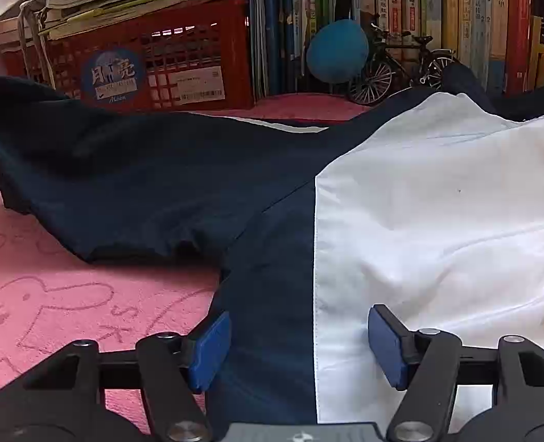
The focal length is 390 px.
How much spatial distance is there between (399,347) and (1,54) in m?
0.616

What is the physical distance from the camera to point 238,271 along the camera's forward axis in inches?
6.95

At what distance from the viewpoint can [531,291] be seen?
5.51 inches

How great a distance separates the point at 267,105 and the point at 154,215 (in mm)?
254

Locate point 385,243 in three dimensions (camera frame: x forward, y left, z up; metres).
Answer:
(0.181, -0.055, -0.011)

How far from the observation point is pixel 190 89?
0.446 metres

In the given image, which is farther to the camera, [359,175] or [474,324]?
[359,175]

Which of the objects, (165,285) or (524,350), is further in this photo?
(165,285)

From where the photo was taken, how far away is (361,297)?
0.512 ft

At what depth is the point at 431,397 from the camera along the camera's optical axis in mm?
67

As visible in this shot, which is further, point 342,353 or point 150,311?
point 150,311

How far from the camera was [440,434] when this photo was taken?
5.6 centimetres

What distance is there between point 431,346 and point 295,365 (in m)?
0.059

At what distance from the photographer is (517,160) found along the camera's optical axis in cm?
20.6

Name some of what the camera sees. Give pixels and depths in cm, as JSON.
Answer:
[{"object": "jacket", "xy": [458, 212], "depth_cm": 19.3}, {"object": "red crate", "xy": [179, 63], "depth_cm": 43.0}, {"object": "pink cover", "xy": [19, 295], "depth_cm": 19.9}]

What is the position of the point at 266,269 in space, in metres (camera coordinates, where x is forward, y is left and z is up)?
(0.173, 0.003, -0.022)

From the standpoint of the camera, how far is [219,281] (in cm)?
18.1

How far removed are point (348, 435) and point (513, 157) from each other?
0.220 m
